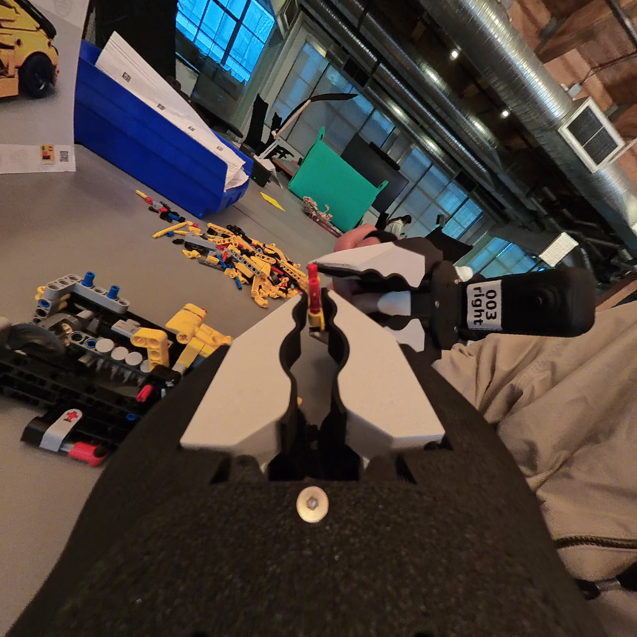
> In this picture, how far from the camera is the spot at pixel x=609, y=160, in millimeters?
2833 millimeters
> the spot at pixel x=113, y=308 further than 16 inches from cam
no
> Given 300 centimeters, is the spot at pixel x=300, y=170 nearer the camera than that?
yes
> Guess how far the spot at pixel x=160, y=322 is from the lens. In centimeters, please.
23.7 centimeters
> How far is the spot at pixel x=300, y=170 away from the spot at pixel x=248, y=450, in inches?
56.9 inches
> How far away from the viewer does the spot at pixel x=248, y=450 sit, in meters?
0.064 meters
